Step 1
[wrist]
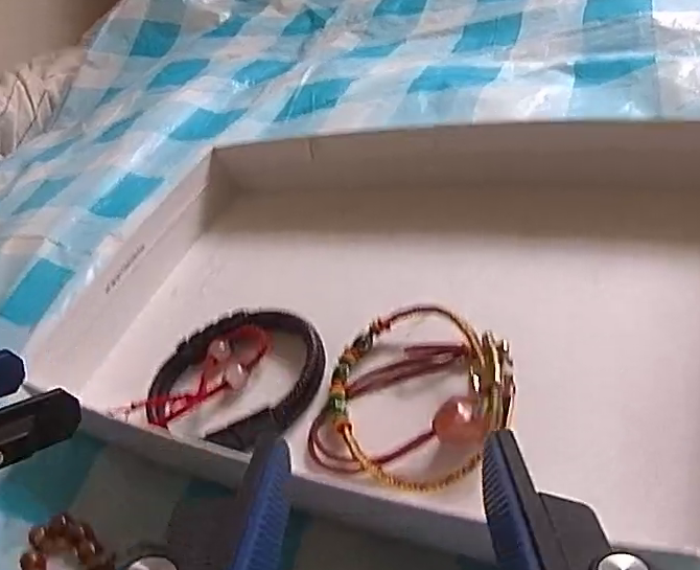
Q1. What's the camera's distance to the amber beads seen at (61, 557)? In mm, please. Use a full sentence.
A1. From where the picture was taken, the amber beads seen at (61, 557) is about 228 mm away.

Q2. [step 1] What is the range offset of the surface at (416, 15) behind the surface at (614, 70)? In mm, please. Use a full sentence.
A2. Measured from the camera, the surface at (416, 15) sits behind the surface at (614, 70) by 228 mm.

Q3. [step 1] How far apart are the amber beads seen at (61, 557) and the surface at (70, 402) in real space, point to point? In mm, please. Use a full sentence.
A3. The straight-line distance between the amber beads seen at (61, 557) and the surface at (70, 402) is 78 mm.

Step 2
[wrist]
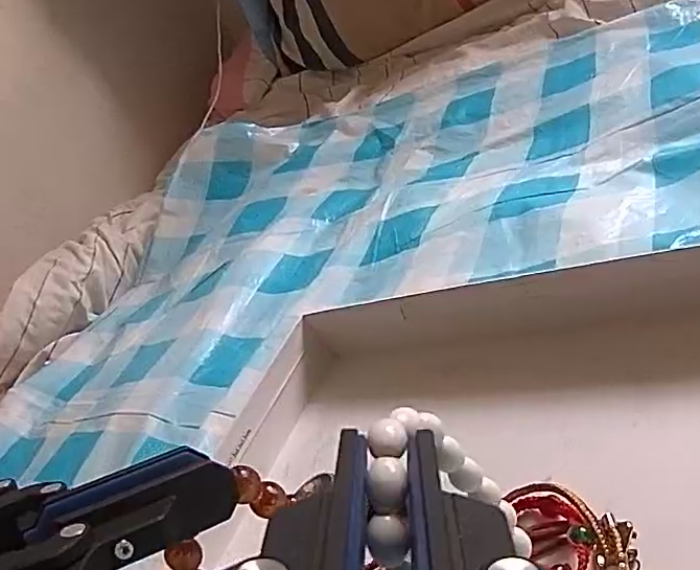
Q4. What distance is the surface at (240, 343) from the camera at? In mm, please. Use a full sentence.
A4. The z-distance from the camera to the surface at (240, 343) is 494 mm.

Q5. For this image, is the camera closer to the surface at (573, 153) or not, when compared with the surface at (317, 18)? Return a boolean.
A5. true

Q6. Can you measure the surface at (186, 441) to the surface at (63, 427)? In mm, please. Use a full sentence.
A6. The distance from the surface at (186, 441) to the surface at (63, 427) is 172 mm.

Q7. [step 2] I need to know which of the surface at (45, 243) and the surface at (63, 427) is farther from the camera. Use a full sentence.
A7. Comparing how far the surface at (45, 243) and the surface at (63, 427) are from the camera, the farther is the surface at (45, 243).

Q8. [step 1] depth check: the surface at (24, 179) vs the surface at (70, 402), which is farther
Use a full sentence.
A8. Out of the surface at (24, 179) and the surface at (70, 402), the one further from the camera is the surface at (24, 179).

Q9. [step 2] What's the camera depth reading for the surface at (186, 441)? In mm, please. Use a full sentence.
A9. The range from the camera to the surface at (186, 441) is 420 mm.

